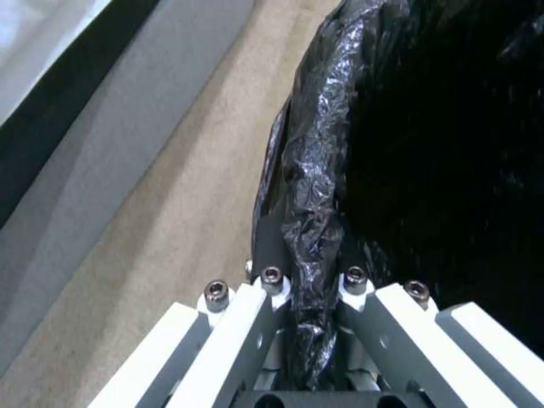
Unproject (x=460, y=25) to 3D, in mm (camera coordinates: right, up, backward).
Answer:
(105, 76, -155)

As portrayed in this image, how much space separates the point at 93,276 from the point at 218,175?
25.4cm

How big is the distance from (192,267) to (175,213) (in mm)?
91

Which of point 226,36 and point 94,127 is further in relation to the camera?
point 226,36

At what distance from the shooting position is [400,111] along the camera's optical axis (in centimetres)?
18.0

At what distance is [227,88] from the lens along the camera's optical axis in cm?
63.7

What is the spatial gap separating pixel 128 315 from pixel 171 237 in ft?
0.384

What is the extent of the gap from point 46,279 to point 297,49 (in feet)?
2.008

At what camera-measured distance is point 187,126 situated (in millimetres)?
599

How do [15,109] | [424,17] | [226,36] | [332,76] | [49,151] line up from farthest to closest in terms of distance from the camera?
[226,36], [49,151], [15,109], [424,17], [332,76]

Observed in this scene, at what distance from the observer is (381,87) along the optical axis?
15.0 cm

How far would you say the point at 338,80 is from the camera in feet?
0.404

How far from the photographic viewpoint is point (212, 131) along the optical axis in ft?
1.932

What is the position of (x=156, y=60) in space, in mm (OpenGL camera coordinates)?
(-204, 190, -482)

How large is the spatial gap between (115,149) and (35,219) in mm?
136

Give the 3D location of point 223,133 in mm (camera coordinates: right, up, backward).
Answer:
(-106, 115, -586)

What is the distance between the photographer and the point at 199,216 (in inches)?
20.17

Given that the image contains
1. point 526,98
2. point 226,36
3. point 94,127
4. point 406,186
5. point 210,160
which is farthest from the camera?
point 226,36

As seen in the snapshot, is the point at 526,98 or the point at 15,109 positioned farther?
the point at 15,109

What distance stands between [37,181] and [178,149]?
246 millimetres

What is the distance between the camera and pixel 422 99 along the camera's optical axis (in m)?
0.181

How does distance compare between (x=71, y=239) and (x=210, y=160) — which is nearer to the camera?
(x=71, y=239)

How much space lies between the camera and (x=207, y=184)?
1.766ft
